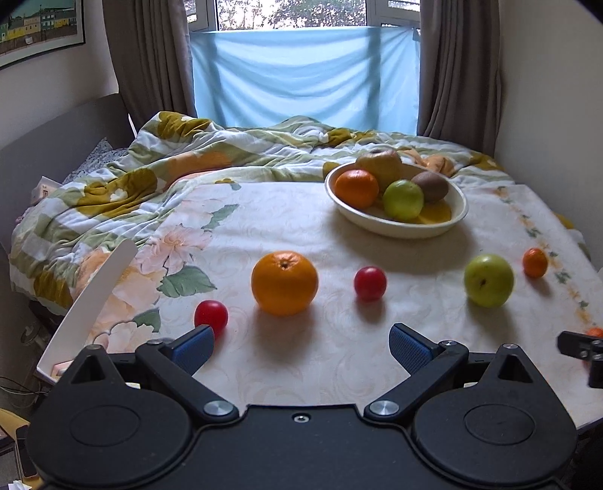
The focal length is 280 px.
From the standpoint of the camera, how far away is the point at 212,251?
320 mm

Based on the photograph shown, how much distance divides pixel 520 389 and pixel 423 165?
98.2 centimetres

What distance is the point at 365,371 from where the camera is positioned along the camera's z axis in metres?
0.20

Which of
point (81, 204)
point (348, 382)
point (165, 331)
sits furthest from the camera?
point (81, 204)

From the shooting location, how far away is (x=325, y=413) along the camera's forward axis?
0.06 m

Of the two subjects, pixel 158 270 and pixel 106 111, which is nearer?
pixel 158 270

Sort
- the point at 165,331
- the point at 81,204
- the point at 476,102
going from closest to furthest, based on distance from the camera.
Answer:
the point at 165,331, the point at 81,204, the point at 476,102

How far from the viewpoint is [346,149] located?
1.08 m

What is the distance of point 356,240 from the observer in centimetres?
32.3

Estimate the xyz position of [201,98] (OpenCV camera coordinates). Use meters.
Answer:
(-0.606, -0.997, 1.414)

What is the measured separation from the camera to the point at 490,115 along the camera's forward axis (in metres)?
1.07

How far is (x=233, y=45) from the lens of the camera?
1203 millimetres

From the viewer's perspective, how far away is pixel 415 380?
0.07 meters

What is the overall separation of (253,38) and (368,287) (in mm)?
1607

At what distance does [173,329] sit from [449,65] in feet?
5.08

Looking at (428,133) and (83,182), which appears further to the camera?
(428,133)

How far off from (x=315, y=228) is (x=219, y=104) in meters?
1.52

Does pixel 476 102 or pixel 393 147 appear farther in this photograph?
pixel 476 102

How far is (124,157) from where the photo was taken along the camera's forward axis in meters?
0.93

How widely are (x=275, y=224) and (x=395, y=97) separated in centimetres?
144.7

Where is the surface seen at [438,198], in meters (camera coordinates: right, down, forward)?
(0.190, -0.090, 0.352)

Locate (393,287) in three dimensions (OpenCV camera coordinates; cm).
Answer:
(9.0, 2.3, 26.6)

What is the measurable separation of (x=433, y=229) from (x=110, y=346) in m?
0.36
